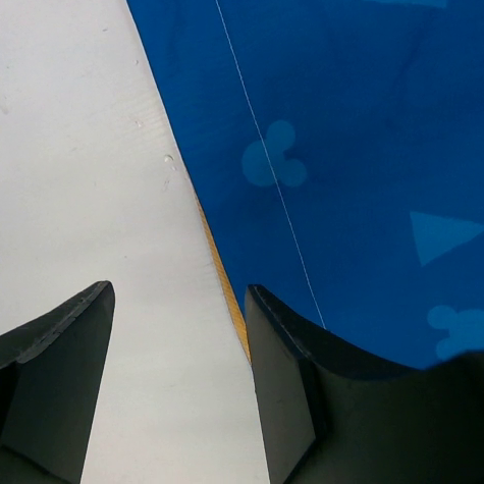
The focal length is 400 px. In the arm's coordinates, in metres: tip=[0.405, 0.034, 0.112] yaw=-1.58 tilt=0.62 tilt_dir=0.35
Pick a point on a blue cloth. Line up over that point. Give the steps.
Blue cloth: pixel (386, 97)
Going straight down, the gripper lands at: (222, 229)
Error right in the picture ≈ 0.077 m
Error up in the picture ≈ 0.072 m
Picture right, in the arm's axes = (cos(yaw), sin(yaw)) = (cos(-1.58), sin(-1.58)) = (-0.009, -1.000)
Picture up, in the arm's axes = (-sin(yaw), cos(yaw)) = (1.000, -0.009)
Move = error right × picture right + error up × picture up = 0.077 × (-0.009, -1.000) + 0.072 × (1.000, -0.009) = (0.071, -0.078) m
Target = tip + move = (0.405, 0.034) + (0.071, -0.078) = (0.476, -0.044) m
Distance to move = √(0.071² + (-0.078)²) = 0.105 m
Lined up already (within 0.02 m)? 0.105 ≥ 0.02, so no
